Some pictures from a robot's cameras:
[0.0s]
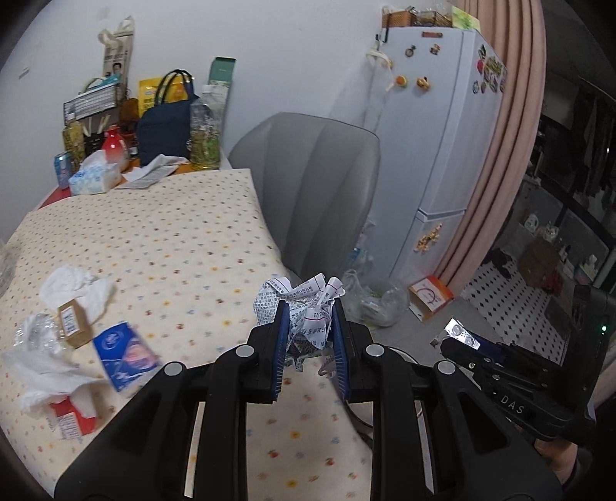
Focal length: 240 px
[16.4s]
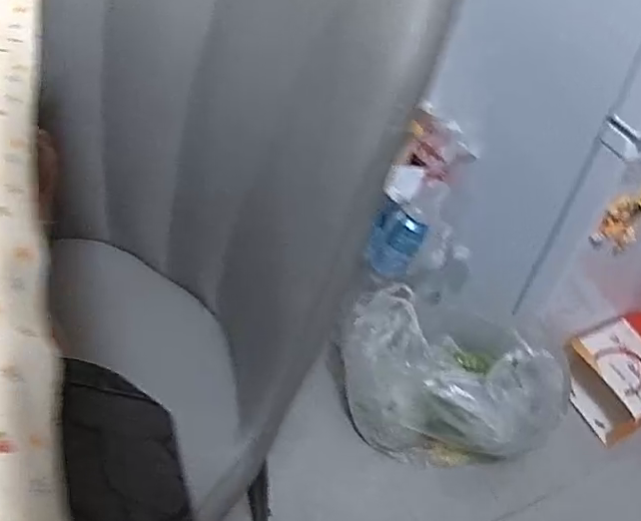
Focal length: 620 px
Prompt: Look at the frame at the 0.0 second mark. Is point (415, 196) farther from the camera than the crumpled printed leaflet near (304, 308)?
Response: Yes.

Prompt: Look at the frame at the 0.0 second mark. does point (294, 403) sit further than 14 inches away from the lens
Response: No.

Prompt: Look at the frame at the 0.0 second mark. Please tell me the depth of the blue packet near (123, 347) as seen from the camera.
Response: 6.3 inches.

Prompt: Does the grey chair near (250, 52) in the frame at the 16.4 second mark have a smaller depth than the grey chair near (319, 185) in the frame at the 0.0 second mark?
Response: Yes.

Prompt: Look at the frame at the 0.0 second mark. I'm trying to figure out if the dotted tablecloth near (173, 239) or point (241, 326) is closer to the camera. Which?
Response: Point (241, 326).

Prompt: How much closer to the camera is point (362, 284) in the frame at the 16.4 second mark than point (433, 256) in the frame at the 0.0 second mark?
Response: 7.6 inches.

